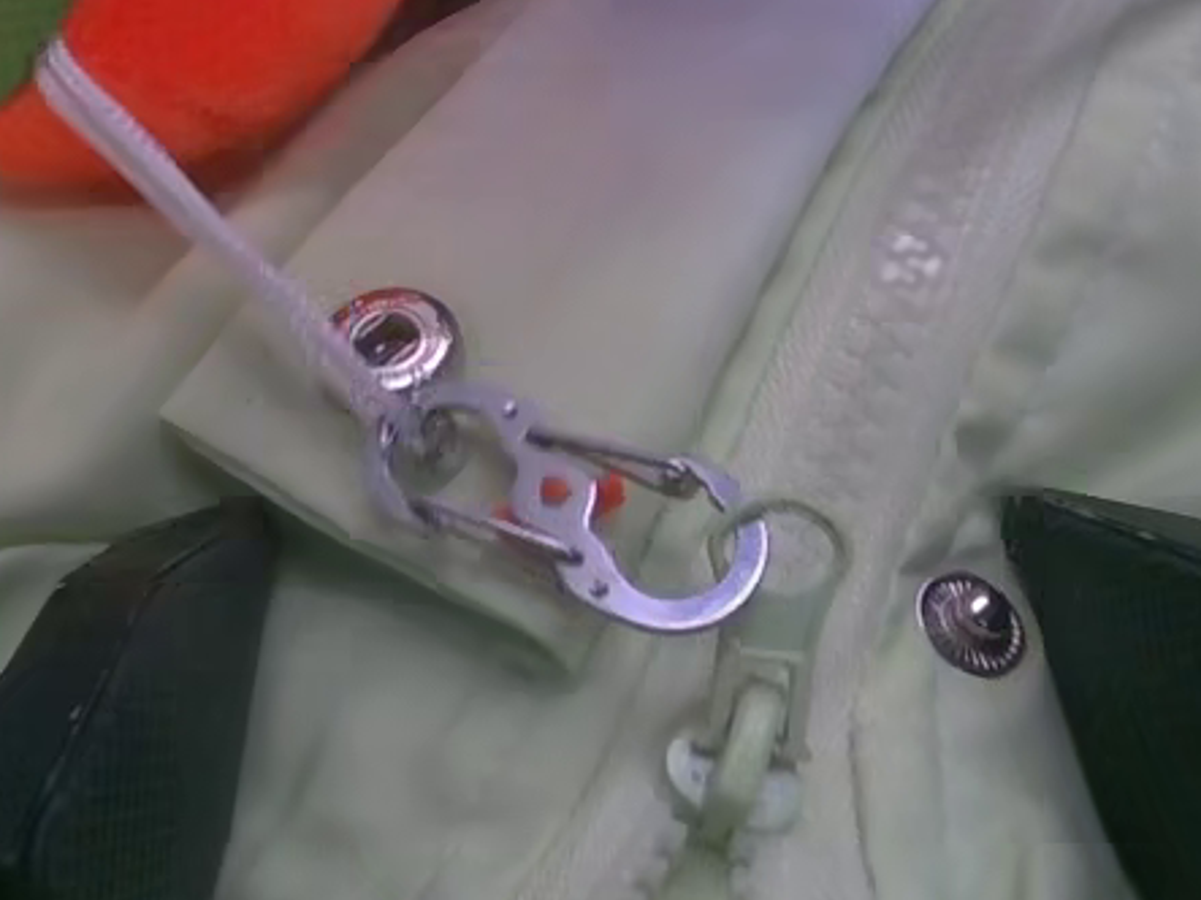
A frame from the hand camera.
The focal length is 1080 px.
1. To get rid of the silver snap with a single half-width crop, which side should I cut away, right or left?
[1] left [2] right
[2]
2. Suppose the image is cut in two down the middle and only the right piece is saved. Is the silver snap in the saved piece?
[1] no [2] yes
[2]
